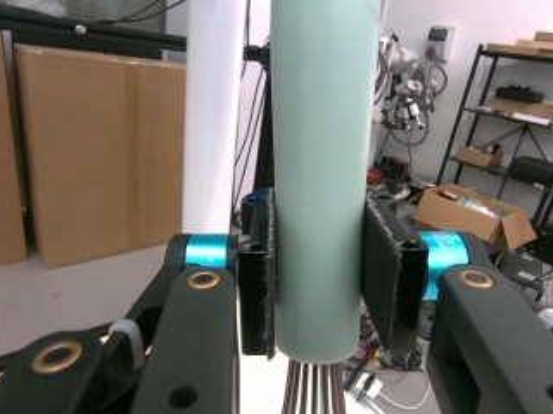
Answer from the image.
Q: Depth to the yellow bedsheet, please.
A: not found
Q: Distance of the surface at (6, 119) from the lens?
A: 1.40 metres
